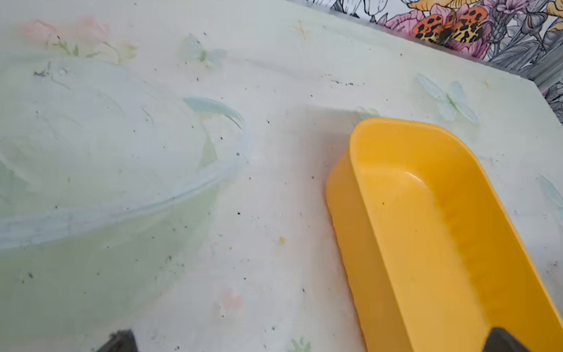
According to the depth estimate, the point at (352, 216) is 277 mm from the camera.
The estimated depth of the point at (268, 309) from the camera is 257 mm.
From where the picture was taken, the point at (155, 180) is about 271 mm away.
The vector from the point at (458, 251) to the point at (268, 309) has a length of 221 mm.
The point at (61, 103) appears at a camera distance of 271 mm.
